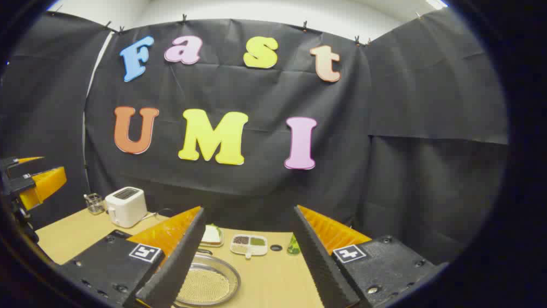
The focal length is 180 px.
Operator: Depth-wise, pixel (355, 242) or the white toaster at (126, 206): which comes first?
Robot: pixel (355, 242)
Operator: the divided dish at (249, 244) vs pixel (280, 93), which is further away
Robot: pixel (280, 93)
Operator: does the camera sit more than 1000 mm from the green bottle at (293, 246)
Robot: no
Operator: Can you tell how far pixel (159, 33) is from the camera? In millimeters, please. Digits only.
Robot: 759
Operator: How far away from the viewer does pixel (245, 221) sit? In millimeters, please. Digits only.
Robot: 939
Operator: Say how far the white toaster at (126, 206) is from pixel (245, 221). In millimeters, please. Digits only.
Robot: 647
Operator: Which of pixel (225, 249) and pixel (168, 29) is at the greater distance from the camera?
Robot: pixel (168, 29)
Operator: I need the actual distance from pixel (168, 29) to the green bottle at (293, 246), not the on-screen one. In millimeters, please. Digits only.
Robot: 1669
